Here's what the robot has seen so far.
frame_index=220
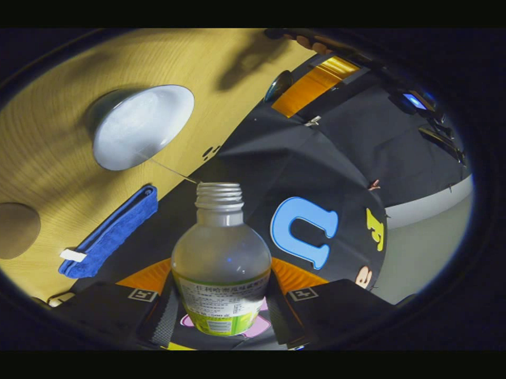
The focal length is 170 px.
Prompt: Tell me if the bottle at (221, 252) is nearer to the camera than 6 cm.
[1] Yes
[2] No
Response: 2

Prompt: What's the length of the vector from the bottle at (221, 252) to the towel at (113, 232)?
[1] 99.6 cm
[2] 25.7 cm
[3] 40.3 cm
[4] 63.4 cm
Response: 2

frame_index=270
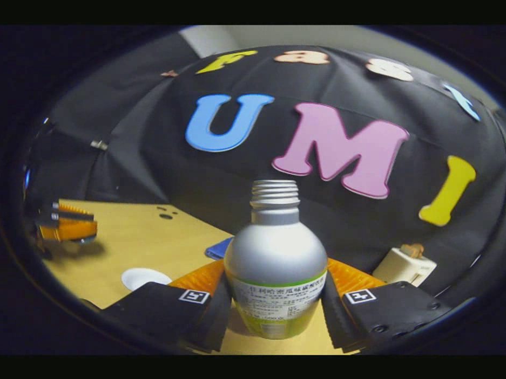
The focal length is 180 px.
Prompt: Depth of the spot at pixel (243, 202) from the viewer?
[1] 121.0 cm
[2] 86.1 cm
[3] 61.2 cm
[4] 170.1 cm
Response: 3

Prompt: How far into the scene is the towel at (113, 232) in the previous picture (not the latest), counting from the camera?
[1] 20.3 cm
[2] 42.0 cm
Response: 1

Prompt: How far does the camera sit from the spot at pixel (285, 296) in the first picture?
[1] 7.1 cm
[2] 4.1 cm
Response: 1

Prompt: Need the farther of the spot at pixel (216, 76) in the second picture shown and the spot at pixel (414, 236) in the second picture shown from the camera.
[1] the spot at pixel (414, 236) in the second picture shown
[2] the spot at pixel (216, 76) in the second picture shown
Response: 2

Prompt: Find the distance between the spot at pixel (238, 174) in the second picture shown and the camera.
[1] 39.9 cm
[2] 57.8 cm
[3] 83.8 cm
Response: 2

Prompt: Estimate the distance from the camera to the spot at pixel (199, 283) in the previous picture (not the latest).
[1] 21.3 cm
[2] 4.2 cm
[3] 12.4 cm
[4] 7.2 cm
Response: 4

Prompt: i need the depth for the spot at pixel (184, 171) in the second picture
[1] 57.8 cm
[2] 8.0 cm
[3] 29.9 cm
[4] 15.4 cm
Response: 1

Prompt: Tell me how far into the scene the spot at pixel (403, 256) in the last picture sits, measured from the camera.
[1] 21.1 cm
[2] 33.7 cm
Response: 2

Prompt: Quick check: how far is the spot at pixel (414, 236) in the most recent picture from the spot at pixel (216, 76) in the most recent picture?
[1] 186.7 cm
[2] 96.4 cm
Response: 2

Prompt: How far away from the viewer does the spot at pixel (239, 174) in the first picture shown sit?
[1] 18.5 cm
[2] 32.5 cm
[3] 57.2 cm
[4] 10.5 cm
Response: 3

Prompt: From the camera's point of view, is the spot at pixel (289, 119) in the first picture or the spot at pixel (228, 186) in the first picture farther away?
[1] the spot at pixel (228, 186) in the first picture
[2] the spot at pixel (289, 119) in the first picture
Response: 2

